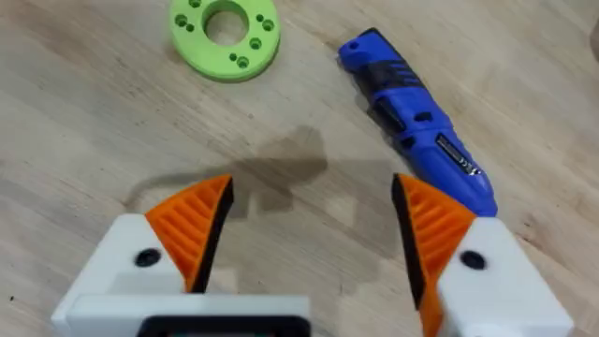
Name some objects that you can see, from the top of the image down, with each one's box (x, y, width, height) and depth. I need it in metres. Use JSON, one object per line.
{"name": "green plastic ring", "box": [169, 0, 111, 81], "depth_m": 0.287}
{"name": "blue cordless screwdriver", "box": [339, 28, 159, 188], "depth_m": 0.290}

